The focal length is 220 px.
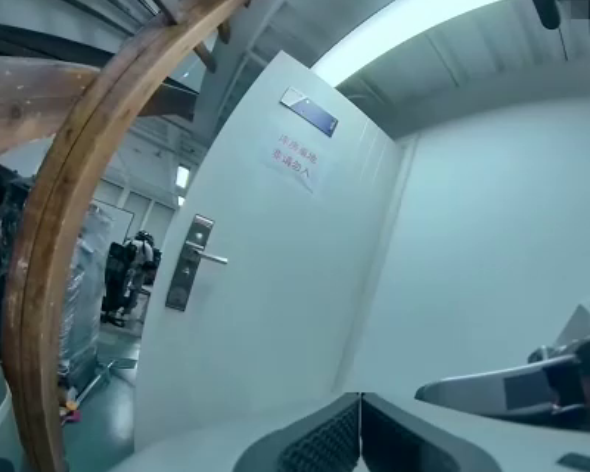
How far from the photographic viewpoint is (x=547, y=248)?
1.539 feet

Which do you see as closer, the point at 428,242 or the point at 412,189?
the point at 428,242

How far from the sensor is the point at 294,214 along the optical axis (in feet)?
3.209

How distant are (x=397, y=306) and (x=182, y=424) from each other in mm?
1073

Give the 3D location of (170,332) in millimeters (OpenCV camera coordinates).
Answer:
(-465, 322, 745)

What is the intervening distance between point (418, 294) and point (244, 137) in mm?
976

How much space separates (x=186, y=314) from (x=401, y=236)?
1.021m

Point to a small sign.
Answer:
(295, 162)

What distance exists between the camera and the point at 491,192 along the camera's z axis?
0.734 meters

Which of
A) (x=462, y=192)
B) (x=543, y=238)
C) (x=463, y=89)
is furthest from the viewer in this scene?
(x=463, y=89)

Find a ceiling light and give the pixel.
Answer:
(428, 8)

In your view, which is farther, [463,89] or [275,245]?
[463,89]

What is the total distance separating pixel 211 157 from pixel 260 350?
77.9cm

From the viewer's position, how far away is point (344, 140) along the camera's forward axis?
1107mm

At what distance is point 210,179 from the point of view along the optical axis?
84.3 cm

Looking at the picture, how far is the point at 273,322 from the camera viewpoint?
91.0 centimetres

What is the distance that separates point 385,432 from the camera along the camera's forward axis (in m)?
0.063

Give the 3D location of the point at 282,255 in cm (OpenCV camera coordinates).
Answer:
(-5.3, 8.2, 94.7)

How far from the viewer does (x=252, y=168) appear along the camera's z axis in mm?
911
